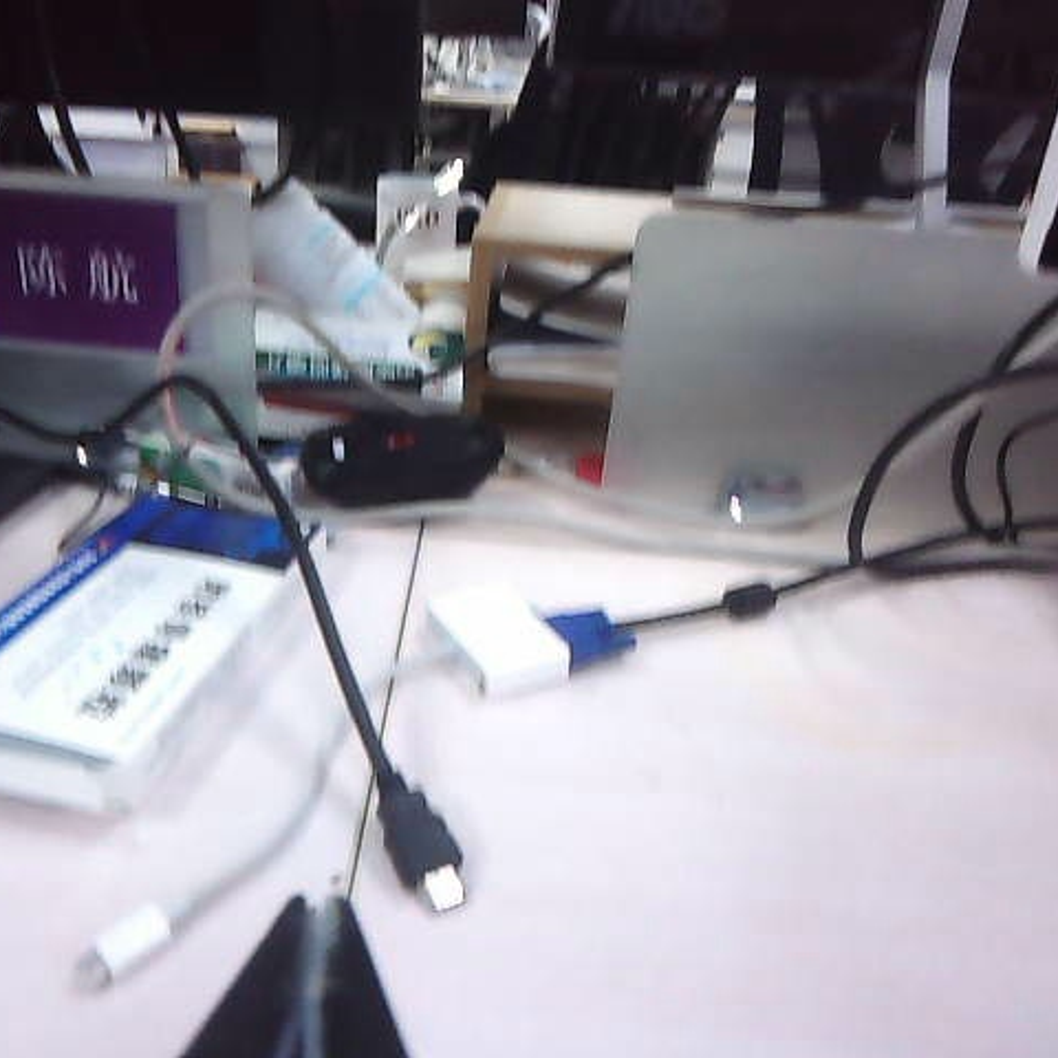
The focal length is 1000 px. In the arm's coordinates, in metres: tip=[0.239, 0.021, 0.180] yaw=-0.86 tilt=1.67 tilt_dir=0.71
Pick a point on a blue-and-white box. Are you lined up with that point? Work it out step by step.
Blue-and-white box: pixel (100, 649)
Where the gripper would land if lowered vertically: below the picture
Error right in the picture ≈ -0.112 m
Error up in the picture ≈ 0.267 m
Picture right, in the arm's axes = (cos(yaw), sin(yaw)) = (cos(-0.86), sin(-0.86)) = (0.652, -0.758)
Picture up, in the arm's axes = (-sin(yaw), cos(yaw)) = (0.758, 0.652)
Move = error right × picture right + error up × picture up = -0.112 × (0.652, -0.758) + 0.267 × (0.758, 0.652) = (0.129, 0.259) m
New position = tip + move = (0.239, 0.021) + (0.129, 0.259) = (0.368, 0.280) m
Distance to move = √(0.129² + 0.259²) = 0.289 m
Lined up (within 0.02 m)? 0.289 ≥ 0.02, so no
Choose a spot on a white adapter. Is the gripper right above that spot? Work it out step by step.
White adapter: pixel (501, 635)
Where the gripper would land if lowered vertically: below the picture
Error right in the picture ≈ 0.047 m
Error up in the picture ≈ 0.298 m
Picture right, in the arm's axes = (cos(yaw), sin(yaw)) = (cos(-0.86), sin(-0.86)) = (0.652, -0.758)
Picture up, in the arm's axes = (-sin(yaw), cos(yaw)) = (0.758, 0.652)
Move = error right × picture right + error up × picture up = 0.047 × (0.652, -0.758) + 0.298 × (0.758, 0.652) = (0.257, 0.159) m
New position = tip + move = (0.239, 0.021) + (0.257, 0.159) = (0.496, 0.180) m
Distance to move = √(0.257² + 0.159²) = 0.302 m
Lined up (within 0.02 m)? 0.302 ≥ 0.02, so no
